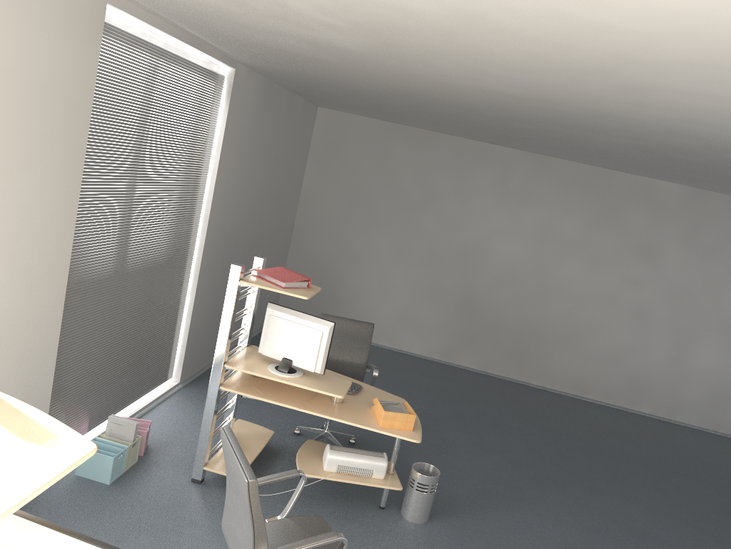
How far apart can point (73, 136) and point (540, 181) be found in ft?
20.0

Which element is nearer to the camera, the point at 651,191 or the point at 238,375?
the point at 238,375

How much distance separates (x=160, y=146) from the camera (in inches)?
182

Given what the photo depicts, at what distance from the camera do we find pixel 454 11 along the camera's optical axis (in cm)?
233

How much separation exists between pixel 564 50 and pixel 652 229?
244 inches

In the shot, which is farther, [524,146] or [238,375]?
[524,146]

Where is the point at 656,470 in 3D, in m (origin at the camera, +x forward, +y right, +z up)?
(6.53, 3.00, -2.01)

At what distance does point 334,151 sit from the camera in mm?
8512

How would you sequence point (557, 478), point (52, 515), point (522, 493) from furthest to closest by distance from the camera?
point (557, 478) > point (522, 493) > point (52, 515)

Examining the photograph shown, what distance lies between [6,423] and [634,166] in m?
6.67

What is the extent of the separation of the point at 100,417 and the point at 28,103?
8.29ft

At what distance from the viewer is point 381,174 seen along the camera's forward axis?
846cm

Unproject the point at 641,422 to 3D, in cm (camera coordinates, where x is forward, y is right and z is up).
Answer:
(802, 350, -187)

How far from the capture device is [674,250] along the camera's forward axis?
8.03 m

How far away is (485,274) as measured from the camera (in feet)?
27.6

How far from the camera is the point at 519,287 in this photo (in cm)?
838

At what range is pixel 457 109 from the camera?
17.3ft

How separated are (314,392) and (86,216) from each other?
192 centimetres

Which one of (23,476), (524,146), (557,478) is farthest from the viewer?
(524,146)

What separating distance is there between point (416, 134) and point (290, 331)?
4.72m

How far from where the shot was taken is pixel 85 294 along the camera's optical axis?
410cm

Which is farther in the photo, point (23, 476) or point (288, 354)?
point (288, 354)

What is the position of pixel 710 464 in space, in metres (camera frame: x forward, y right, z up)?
(7.06, 3.85, -2.11)
